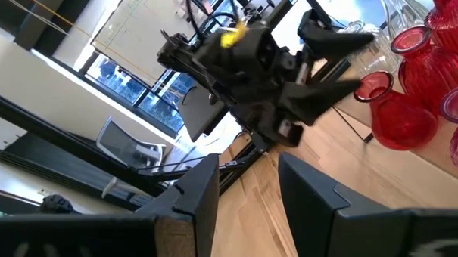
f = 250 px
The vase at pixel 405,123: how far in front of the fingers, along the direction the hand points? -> 0.166m more.
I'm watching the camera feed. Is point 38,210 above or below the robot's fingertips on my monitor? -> Point 38,210 appears below the robot's fingertips in the image.
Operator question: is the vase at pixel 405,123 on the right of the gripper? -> yes
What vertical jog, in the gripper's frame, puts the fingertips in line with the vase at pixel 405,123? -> Move the gripper 0.046m down.
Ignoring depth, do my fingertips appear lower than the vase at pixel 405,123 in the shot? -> Yes.
